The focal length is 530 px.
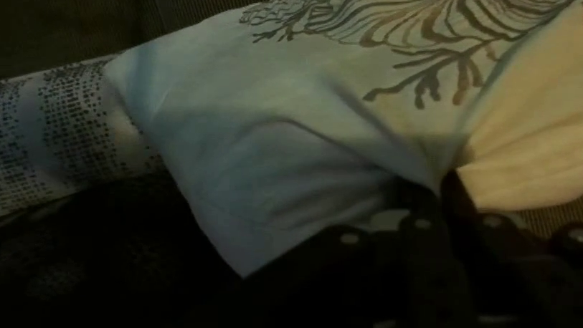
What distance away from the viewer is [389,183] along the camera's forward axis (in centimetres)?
15.5

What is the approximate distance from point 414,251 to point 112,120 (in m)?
0.61

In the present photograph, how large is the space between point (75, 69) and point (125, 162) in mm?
143

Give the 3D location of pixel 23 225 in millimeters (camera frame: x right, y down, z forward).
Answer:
(-295, 67, 613)

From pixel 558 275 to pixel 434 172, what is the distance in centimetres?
5.4

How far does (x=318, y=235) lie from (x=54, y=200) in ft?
2.09

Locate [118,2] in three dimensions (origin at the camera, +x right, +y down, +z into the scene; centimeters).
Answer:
(-25.4, -24.0, 79.4)

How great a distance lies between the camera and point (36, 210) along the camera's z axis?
2.165 ft

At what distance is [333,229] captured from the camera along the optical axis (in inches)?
4.85

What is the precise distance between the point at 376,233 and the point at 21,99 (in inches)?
27.10

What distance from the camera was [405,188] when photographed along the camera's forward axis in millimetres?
153

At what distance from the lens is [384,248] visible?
0.412 ft

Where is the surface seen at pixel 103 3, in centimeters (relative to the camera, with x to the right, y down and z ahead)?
(-27.8, -23.9, 80.0)

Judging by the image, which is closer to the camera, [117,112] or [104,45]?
[117,112]

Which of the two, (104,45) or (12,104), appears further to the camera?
(104,45)

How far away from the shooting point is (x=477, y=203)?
0.15m

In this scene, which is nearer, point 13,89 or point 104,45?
point 13,89

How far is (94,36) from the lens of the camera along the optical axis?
823 millimetres

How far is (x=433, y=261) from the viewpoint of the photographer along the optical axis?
0.346 feet

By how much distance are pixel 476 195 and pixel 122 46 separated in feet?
2.50

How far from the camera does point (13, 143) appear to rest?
2.316 feet
